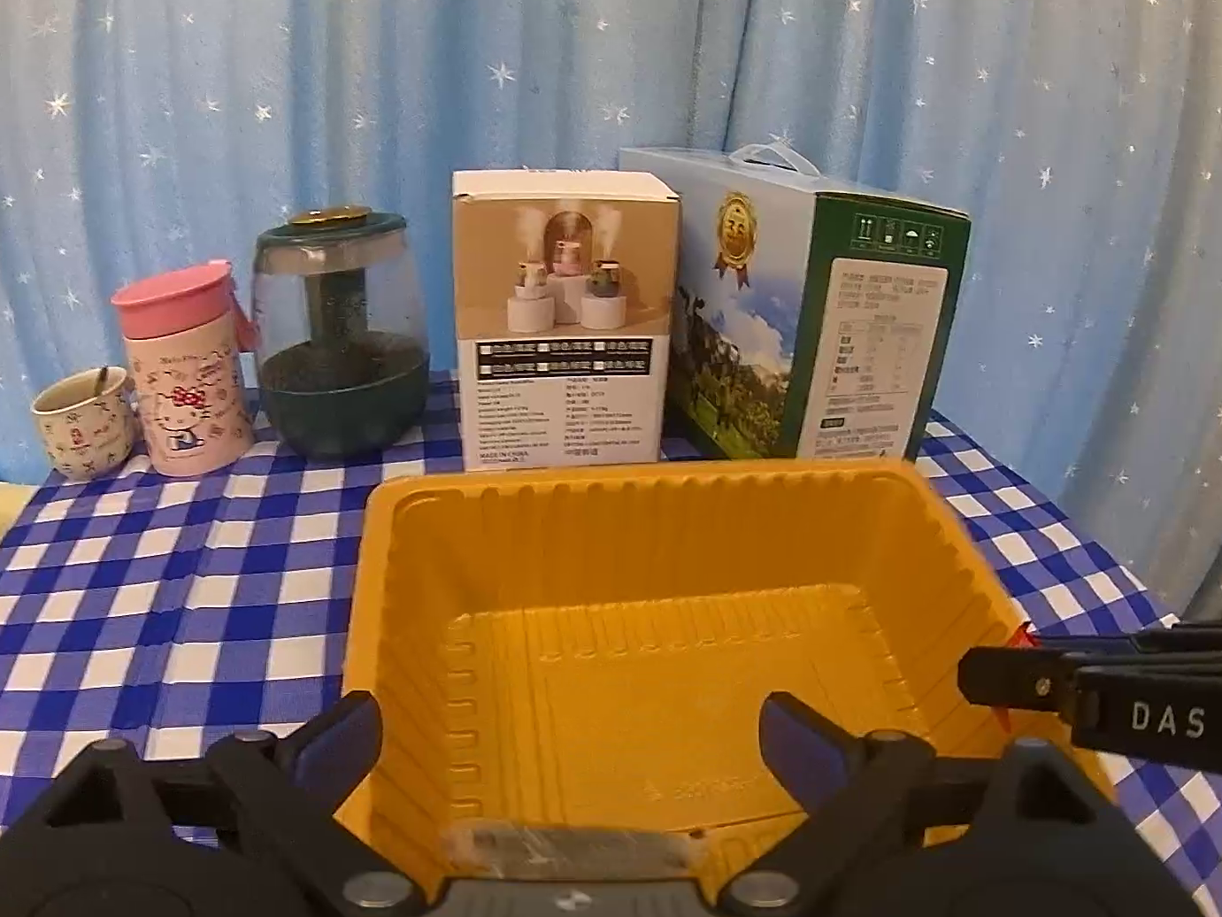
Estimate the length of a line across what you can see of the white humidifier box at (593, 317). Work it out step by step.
Physical size ~ 13.1 cm
Edge pixels: (456, 320), (672, 316)
Apparent size = sqrt((672 - 456)**2 + (320 - 316)**2) = 216 px
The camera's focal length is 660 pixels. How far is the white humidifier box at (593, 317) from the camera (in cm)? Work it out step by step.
Distance = focal length * physical size / apparent size = 660 * 13.1 / 216 = 40.0 cm
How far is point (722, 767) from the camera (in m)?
0.255
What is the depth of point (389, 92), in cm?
52.3
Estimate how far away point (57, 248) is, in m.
0.580
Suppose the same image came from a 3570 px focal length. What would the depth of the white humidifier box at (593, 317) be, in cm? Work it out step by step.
Distance = focal length * physical size / apparent size = 3570 * 13.1 / 216 = 216.5 cm
